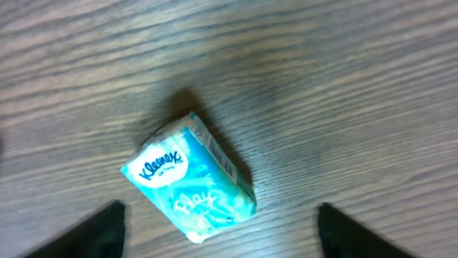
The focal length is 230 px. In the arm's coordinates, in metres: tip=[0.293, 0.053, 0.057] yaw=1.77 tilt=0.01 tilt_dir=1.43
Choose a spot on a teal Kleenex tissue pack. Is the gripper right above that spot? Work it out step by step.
Teal Kleenex tissue pack: at (180, 170)
Where the gripper would land: (226, 139)
Offset right in the image ≈ -0.025 m
Offset up in the image ≈ -0.004 m
Image right, in the arm's axes = (cos(yaw), sin(yaw)) = (cos(1.77), sin(1.77)) = (-0.198, 0.980)
Image up, in the arm's axes = (-sin(yaw), cos(yaw)) = (-0.980, -0.198)
Move = offset right × image right + offset up × image up = -0.025 × (-0.198, 0.980) + (-0.004) × (-0.980, -0.198) = (0.009, -0.024) m
New position = tip + move = (0.293, 0.053) + (0.009, -0.024) = (0.302, 0.029) m
Distance to move = √(0.009² + (-0.024)²) = 0.026 m
Lined up (within 0.02 m)? 0.026 ≥ 0.02, so no
